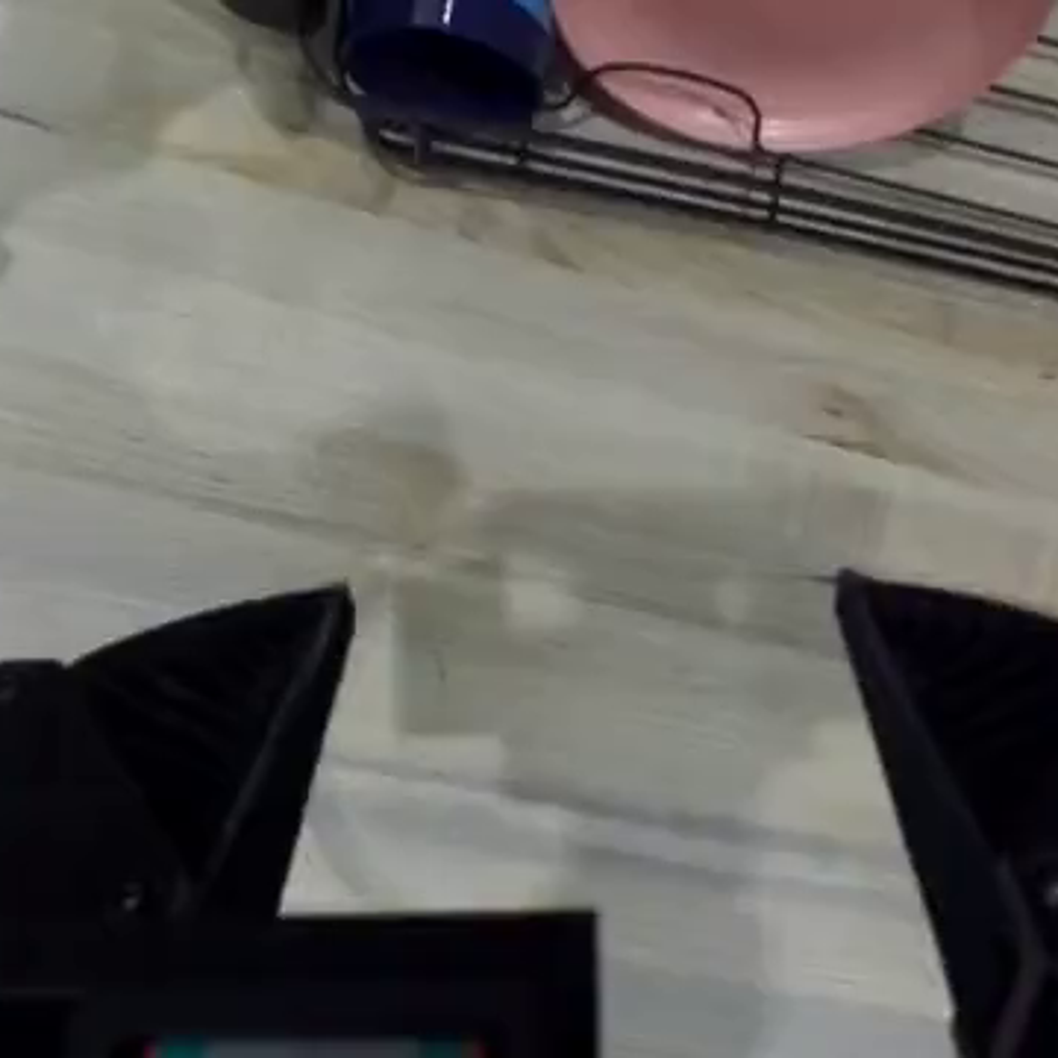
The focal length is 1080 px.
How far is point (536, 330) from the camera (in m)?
0.454
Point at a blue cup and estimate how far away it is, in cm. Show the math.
Position in the image: (445, 57)
Edges: (342, 61), (551, 61)
Span in the image = 551 − 342 = 209 px
True span ≈ 7.6 cm
Distance from the camera = focal length × true span / span in the image = 1080 × 7.6 / 209 = 39.3 cm
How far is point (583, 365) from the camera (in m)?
0.456
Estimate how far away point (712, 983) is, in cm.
45.8
